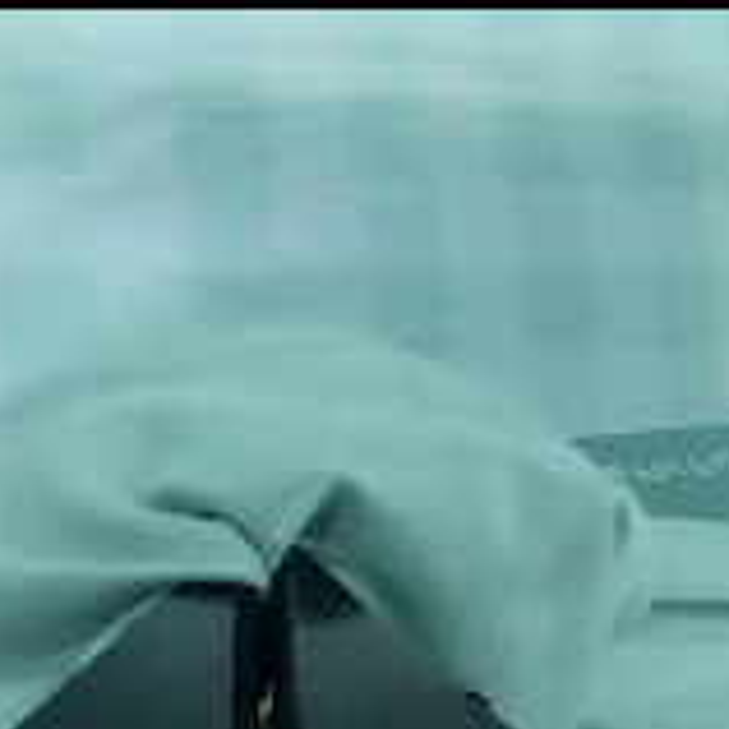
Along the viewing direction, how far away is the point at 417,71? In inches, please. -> around 18.9 inches
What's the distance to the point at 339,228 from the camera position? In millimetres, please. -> around 447 millimetres
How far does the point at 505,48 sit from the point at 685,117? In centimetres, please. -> around 10.5 centimetres
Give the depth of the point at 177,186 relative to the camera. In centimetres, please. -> around 41.6 centimetres
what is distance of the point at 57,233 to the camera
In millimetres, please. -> around 390 millimetres
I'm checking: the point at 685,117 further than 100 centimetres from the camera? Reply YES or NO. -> NO
